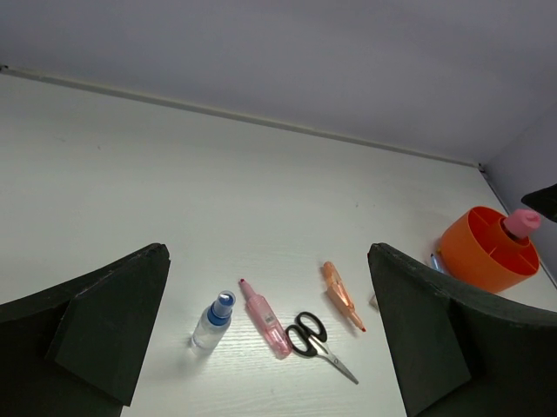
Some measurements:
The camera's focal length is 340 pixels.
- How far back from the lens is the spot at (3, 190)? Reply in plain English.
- Maybe 17.1 inches.
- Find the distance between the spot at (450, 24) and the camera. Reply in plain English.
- Looks like 25.2 inches.
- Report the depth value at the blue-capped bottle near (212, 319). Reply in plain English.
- 13.4 inches.
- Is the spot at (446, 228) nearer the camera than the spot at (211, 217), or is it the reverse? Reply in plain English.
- That would be the spot at (211, 217).
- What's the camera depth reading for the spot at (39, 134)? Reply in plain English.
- Estimated at 20.0 inches.
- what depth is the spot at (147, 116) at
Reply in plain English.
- It's 24.1 inches away.
